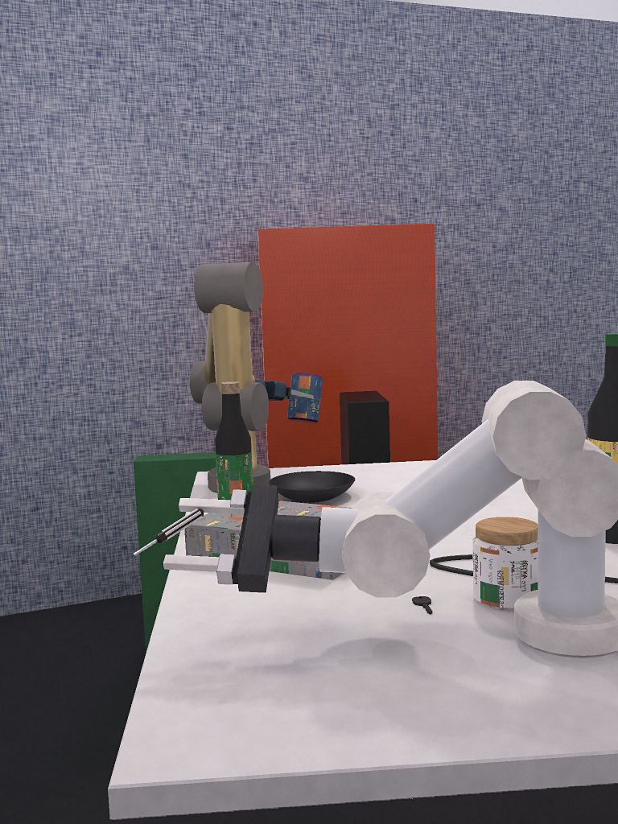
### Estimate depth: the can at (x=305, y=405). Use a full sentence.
In this image, the depth of the can at (x=305, y=405) is roughly 2.02 m.

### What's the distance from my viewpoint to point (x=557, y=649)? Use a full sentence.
The distance between the lens and point (x=557, y=649) is 0.90 m.

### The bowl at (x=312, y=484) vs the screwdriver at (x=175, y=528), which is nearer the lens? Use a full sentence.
Measured from the camera, the closer of the bowl at (x=312, y=484) and the screwdriver at (x=175, y=528) is the screwdriver.

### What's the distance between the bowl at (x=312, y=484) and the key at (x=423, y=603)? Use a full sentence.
The real-world distance between the bowl at (x=312, y=484) and the key at (x=423, y=603) is approximately 0.63 m.

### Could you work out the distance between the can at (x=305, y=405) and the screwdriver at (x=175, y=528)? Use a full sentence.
The estimated distance from the screwdriver at (x=175, y=528) to the can at (x=305, y=405) is 1.07 m.

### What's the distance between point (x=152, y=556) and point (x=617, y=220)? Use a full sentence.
Measured point to point, point (x=152, y=556) and point (x=617, y=220) are 2.92 m apart.

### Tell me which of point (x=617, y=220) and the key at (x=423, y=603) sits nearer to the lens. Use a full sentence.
Point (x=617, y=220) and the key at (x=423, y=603) differ in depth, and the closer of them is the key at (x=423, y=603).

